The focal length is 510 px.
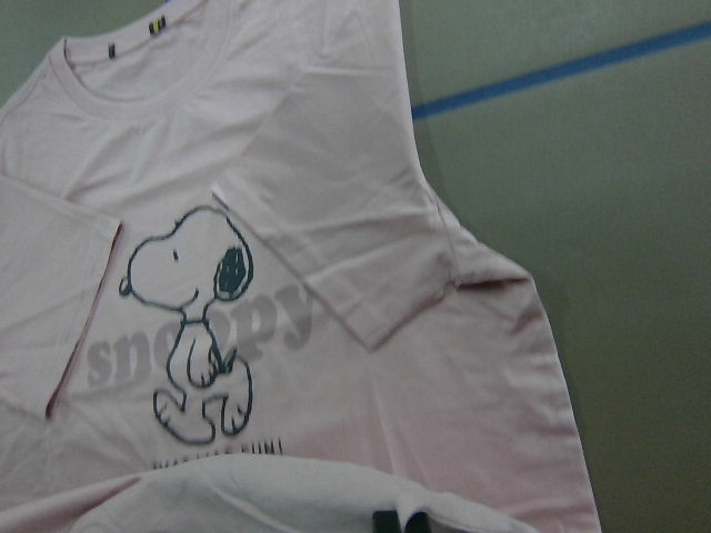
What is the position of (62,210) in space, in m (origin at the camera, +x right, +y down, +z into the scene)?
(-0.253, -0.047, 0.441)

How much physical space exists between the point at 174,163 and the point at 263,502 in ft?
0.940

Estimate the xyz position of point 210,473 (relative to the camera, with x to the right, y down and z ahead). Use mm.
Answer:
(-66, 94, 230)

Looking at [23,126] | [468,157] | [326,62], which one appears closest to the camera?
[468,157]

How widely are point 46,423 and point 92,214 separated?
17.7cm

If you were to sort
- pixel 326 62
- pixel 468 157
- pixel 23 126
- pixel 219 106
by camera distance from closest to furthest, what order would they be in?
1. pixel 468 157
2. pixel 326 62
3. pixel 219 106
4. pixel 23 126

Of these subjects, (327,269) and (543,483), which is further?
(327,269)

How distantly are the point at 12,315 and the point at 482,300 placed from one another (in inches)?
15.67

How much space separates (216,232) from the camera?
1.281ft

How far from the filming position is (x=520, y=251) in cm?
32.1

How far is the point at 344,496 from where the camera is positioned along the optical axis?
0.658 feet

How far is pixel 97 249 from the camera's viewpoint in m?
0.425

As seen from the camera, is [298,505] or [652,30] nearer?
[298,505]

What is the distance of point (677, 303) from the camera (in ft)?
0.954

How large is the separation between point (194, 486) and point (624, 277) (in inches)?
10.16

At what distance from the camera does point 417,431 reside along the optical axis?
328 millimetres

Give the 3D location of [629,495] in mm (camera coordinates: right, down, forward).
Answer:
(153, 130, 287)

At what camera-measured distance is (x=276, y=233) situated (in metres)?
0.374

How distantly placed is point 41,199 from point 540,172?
413 mm

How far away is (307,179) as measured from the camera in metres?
0.371

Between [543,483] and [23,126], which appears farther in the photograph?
[23,126]

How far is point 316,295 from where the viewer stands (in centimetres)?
35.9

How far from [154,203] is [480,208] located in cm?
25.5
